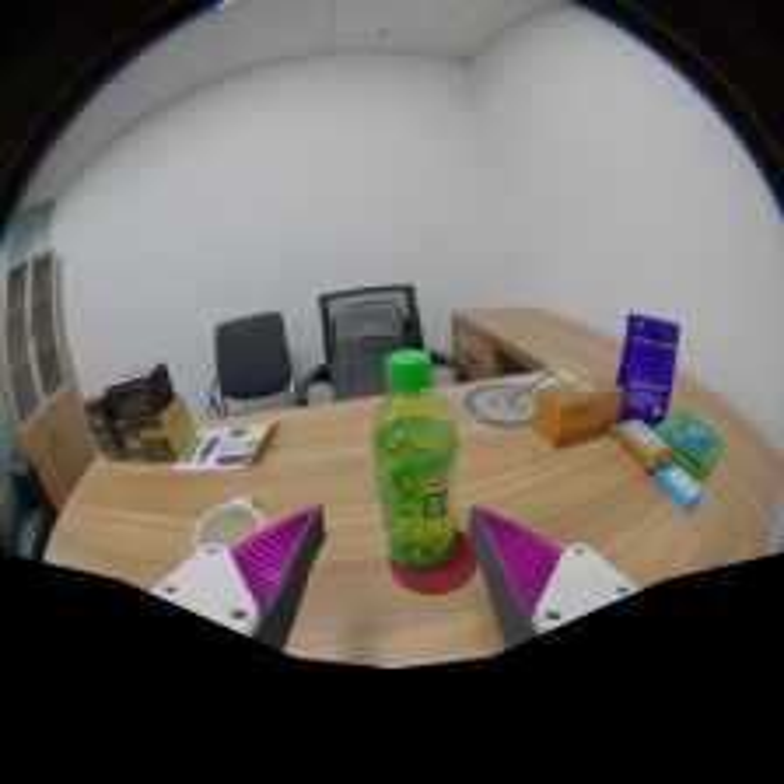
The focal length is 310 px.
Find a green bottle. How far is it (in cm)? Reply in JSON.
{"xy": [418, 463], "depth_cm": 19.3}
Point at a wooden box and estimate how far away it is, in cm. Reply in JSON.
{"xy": [572, 411], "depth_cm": 37.5}
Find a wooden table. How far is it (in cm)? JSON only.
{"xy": [369, 603], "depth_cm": 22.5}
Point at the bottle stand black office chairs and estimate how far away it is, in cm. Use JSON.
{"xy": [365, 341], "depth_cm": 115.7}
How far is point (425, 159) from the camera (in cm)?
131.5
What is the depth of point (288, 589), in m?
0.084
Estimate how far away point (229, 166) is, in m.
1.127
